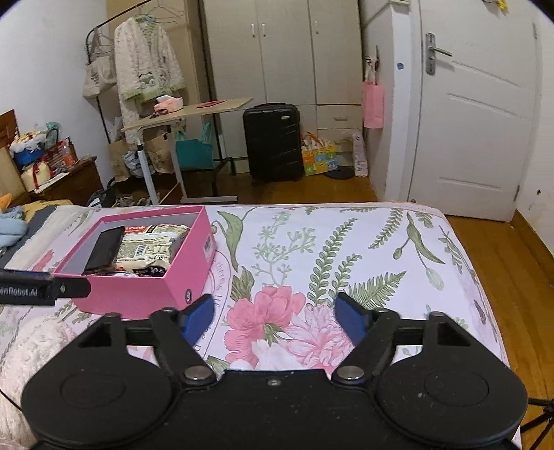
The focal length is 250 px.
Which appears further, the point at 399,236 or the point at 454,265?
the point at 399,236

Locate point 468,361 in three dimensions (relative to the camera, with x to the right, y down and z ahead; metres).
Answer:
(0.054, 0.033, 0.050)

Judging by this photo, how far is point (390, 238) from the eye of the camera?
50.1 centimetres

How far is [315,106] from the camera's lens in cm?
166.6

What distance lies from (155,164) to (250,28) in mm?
1189

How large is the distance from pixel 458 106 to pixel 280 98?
1.194 m

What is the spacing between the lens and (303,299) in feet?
1.362

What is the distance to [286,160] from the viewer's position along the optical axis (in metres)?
1.718

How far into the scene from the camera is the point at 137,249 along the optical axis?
1.317 feet

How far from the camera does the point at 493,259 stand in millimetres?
1029

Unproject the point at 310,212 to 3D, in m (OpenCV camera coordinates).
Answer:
(0.093, -0.073, 0.632)

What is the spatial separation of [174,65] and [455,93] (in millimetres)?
1797

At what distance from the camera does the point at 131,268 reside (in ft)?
1.257

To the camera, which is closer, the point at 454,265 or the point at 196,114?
the point at 454,265

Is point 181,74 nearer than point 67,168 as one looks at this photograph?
No

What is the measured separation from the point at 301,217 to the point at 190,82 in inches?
65.42

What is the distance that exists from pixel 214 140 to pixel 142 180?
71.3 centimetres

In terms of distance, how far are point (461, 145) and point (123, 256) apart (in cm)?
155.6

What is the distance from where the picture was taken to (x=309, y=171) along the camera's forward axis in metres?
1.847

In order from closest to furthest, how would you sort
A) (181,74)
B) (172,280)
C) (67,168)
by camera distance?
(172,280) < (67,168) < (181,74)

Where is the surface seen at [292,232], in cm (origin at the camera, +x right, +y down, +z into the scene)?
(4.3, -2.1, 56.5)

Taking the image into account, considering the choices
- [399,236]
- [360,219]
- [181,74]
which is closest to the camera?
[399,236]

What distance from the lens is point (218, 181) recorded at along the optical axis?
6.251 ft
